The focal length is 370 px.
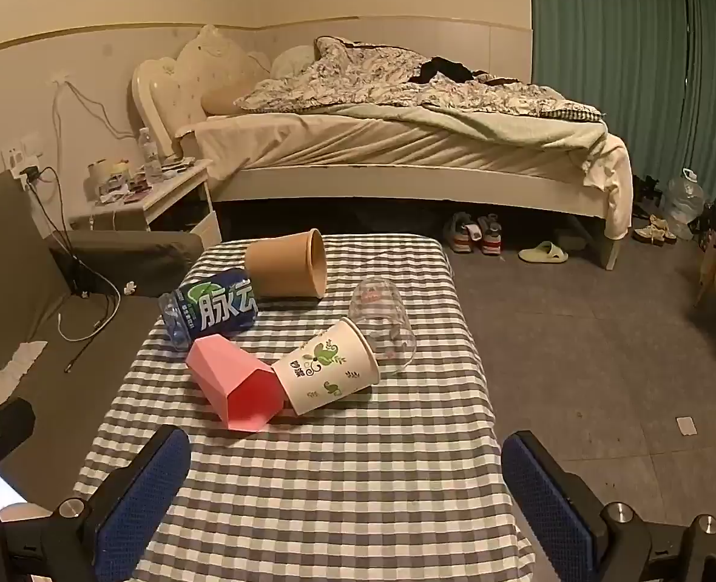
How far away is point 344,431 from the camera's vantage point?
316 millimetres

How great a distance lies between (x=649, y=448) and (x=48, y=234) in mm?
1928

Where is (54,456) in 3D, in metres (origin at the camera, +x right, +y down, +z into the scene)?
(-0.562, 0.292, 0.468)

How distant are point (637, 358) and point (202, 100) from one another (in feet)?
7.16

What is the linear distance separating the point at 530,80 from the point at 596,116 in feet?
4.92

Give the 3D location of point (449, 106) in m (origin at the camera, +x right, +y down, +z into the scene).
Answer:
(0.354, -0.720, 1.299)

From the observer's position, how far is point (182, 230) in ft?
4.42

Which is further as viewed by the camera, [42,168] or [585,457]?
[42,168]

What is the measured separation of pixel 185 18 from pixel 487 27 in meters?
2.02

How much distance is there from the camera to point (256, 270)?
44.3 cm

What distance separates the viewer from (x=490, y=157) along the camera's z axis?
1.31 m

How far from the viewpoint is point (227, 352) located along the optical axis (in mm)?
324

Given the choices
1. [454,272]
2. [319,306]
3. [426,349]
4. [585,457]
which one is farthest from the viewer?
[454,272]

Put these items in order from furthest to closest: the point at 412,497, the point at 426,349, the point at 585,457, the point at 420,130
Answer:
the point at 420,130
the point at 585,457
the point at 426,349
the point at 412,497

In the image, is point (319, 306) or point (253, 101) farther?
point (253, 101)

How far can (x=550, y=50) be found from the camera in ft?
7.04

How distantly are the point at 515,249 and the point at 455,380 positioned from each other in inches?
55.42

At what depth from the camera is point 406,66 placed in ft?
5.39

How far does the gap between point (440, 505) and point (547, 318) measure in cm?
113.9

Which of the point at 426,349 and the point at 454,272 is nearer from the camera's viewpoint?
the point at 426,349

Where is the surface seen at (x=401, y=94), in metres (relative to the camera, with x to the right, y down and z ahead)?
(0.182, -0.803, 1.374)

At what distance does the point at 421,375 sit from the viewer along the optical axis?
0.37m

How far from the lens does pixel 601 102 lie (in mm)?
2269
